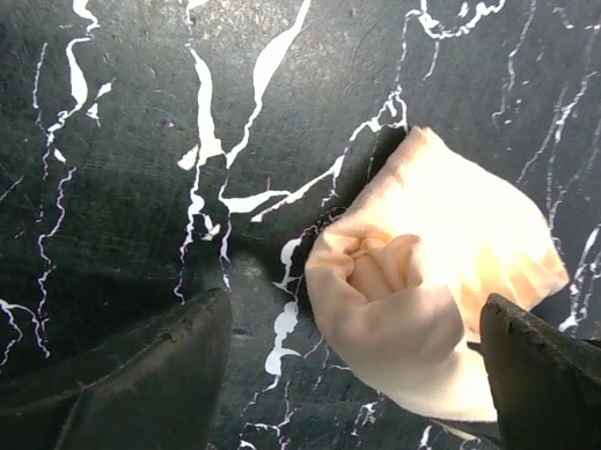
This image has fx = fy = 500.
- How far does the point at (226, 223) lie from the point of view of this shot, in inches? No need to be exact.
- The point at (226, 223) sits about 6 inches away.
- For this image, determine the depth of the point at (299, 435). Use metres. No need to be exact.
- Looks like 0.20 metres.
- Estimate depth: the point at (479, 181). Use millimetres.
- It's 177 millimetres away.
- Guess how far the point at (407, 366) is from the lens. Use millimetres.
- Roughly 142 millimetres from the viewpoint.
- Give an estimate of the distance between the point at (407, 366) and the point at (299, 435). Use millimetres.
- That's roughly 76 millimetres.
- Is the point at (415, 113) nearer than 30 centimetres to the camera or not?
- Yes.
